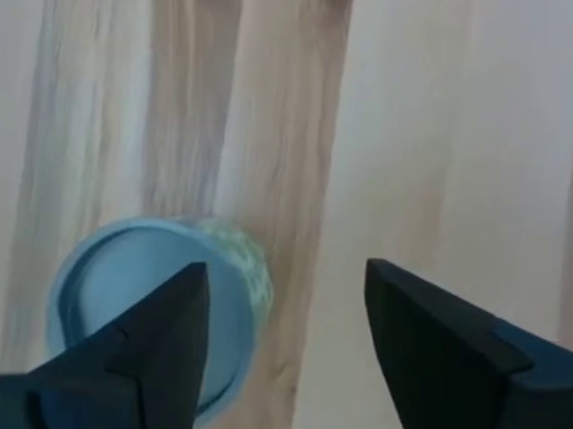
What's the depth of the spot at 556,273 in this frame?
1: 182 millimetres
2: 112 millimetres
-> 1
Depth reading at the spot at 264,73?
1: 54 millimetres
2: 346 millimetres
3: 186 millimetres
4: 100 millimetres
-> 3
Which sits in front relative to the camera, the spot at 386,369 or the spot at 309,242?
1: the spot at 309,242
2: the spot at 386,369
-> 2
